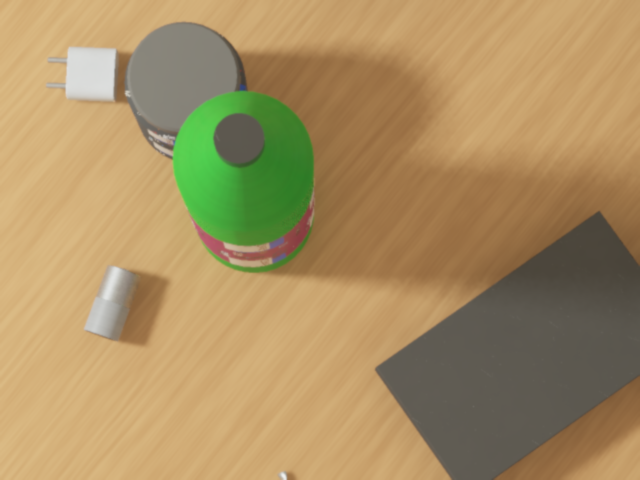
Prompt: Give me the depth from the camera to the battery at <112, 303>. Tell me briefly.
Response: Looks like 1.5 m.

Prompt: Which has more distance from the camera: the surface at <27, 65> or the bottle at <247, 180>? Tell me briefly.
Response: The surface at <27, 65> is deeper.

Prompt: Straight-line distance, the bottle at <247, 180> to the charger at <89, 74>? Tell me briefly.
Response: My estimate is 0.3 m.

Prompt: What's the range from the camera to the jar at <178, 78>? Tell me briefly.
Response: Roughly 1.4 m from the viewpoint.

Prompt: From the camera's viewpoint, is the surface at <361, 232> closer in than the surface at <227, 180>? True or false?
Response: False.

